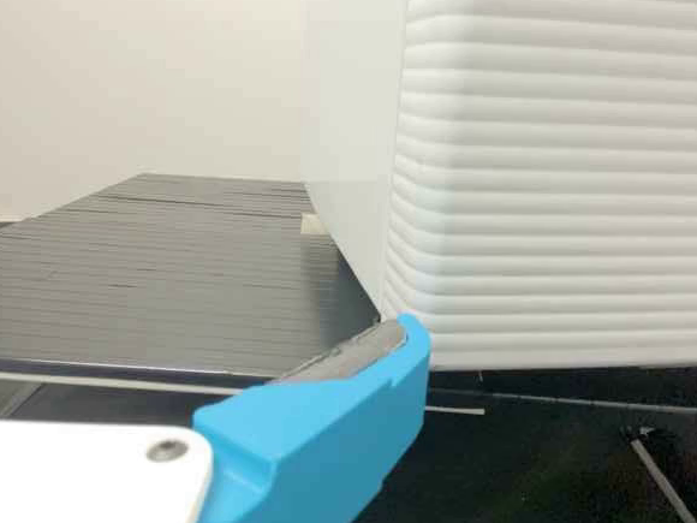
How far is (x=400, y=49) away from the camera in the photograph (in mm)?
213

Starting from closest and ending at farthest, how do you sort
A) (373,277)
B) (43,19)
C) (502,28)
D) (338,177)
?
1. (502,28)
2. (373,277)
3. (338,177)
4. (43,19)

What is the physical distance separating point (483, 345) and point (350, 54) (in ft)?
0.62

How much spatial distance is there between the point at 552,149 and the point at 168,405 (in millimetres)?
236

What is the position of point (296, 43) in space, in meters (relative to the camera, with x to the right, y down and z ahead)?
(-0.084, -0.349, 0.869)

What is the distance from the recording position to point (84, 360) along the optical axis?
306 mm

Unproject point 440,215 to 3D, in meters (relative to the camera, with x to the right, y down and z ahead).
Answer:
(0.034, -0.017, 0.199)

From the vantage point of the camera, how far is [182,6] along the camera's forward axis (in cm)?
85.2

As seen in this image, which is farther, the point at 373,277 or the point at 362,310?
the point at 362,310

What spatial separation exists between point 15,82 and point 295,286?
751mm

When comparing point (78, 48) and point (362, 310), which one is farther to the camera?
point (78, 48)

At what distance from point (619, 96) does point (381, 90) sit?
9.8cm

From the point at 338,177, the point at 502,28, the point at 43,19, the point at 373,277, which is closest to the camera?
the point at 502,28

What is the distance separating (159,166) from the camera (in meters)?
0.93

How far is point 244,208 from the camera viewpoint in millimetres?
716

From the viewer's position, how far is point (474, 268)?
207 mm

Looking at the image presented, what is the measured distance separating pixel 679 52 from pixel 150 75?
85.7 cm

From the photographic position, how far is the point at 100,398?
0.991 feet

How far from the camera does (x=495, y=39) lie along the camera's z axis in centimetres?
18.0

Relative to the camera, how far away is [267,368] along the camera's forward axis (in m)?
0.30

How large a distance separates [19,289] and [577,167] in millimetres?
391

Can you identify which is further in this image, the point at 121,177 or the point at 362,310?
the point at 121,177

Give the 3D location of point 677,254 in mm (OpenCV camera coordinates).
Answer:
(126, -3, 211)
